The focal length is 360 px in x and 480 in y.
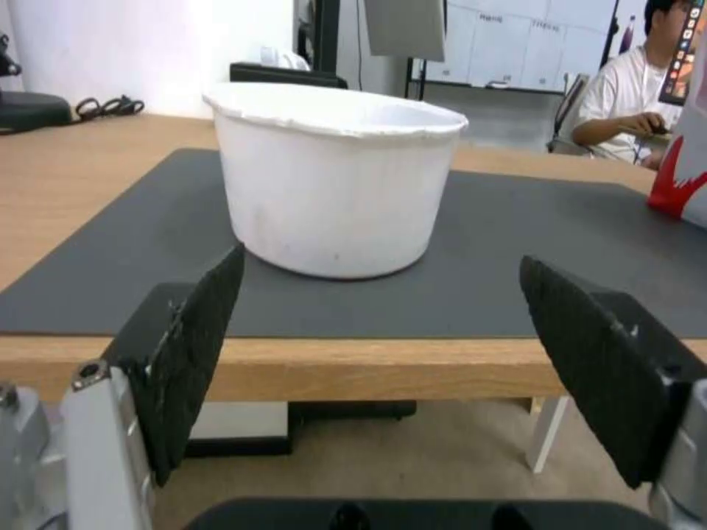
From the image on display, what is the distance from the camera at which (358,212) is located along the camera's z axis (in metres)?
0.27

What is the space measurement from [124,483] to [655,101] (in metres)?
2.55

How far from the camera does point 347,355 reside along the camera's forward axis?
0.766ft

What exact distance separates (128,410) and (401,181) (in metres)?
0.23

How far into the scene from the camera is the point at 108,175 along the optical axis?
444 mm

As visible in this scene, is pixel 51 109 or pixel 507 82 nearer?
pixel 51 109

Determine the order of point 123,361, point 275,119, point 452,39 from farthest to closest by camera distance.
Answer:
point 452,39, point 275,119, point 123,361

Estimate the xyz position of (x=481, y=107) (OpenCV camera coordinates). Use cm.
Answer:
(111.7, -104.8, 307.5)

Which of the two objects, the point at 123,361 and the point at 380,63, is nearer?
the point at 123,361

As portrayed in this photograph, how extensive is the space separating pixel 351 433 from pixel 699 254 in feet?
3.29

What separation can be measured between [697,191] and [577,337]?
1.973 feet

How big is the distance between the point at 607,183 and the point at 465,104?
8.489ft

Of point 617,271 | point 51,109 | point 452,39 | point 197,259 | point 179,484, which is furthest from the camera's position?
point 452,39

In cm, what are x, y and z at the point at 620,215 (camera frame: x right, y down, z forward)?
(40.5, -6.1, 53.2)

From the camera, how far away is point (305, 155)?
0.25m

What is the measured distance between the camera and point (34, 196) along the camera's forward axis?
374 mm

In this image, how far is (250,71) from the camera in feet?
2.21

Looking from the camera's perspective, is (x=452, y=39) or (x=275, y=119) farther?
(x=452, y=39)

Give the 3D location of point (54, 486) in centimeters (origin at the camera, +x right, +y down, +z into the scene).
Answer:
(-6.1, 3.3, 7.2)

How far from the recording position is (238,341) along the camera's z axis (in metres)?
0.23

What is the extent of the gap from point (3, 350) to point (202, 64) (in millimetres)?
695

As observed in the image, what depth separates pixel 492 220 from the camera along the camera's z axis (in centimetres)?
45.2

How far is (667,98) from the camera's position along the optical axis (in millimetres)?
1302
